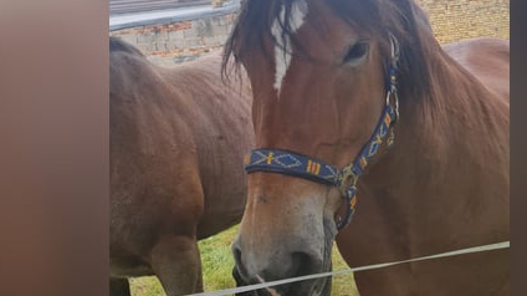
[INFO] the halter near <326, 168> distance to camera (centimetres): 111.4
